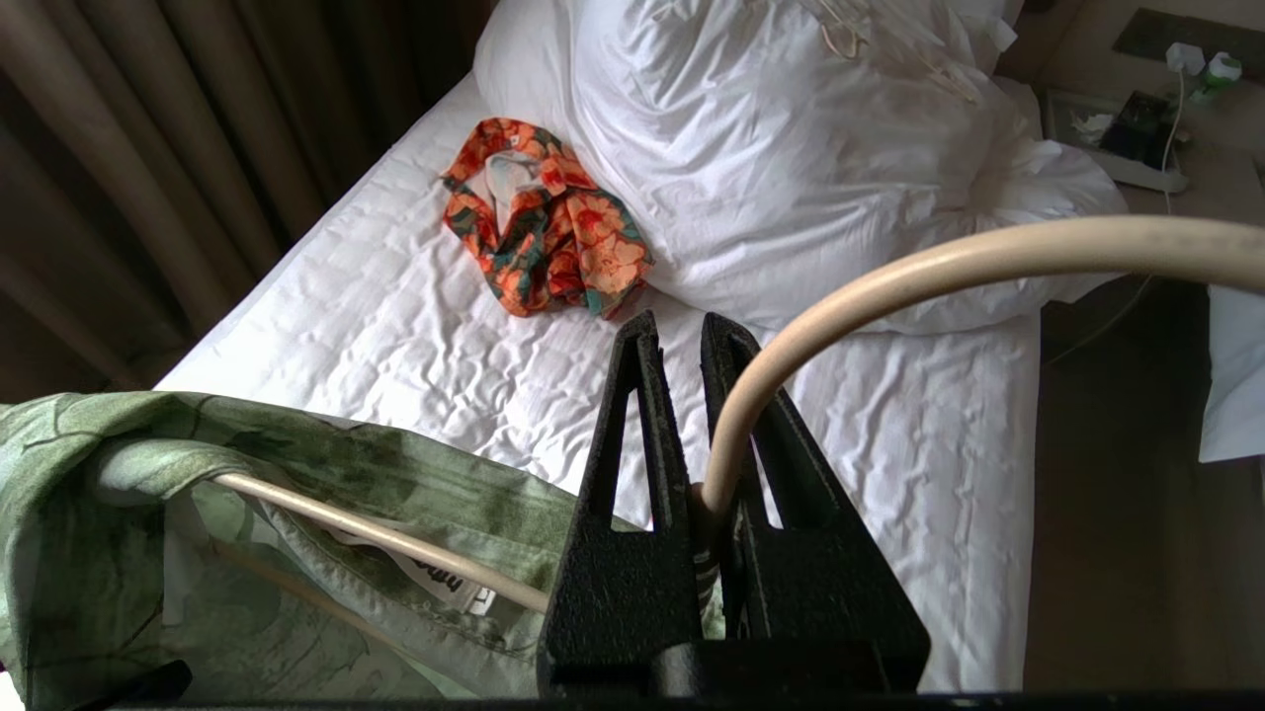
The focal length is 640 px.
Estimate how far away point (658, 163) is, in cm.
94.4
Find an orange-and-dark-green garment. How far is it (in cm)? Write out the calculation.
Position in the image: (543, 236)
Endpoints: (484, 279), (590, 177)
Size in the image = √((590 − 484)² + (279 − 177)²) = 147 px
True size ≈ 23.5 cm
Distance from the camera = focal length × true size ÷ size in the image = 640 × 23.5 ÷ 147 = 102.3 cm
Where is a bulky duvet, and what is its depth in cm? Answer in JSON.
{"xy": [790, 149], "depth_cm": 86.0}
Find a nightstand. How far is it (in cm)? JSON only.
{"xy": [1220, 165], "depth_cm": 146.1}
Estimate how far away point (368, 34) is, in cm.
178.2
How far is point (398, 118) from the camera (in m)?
1.984
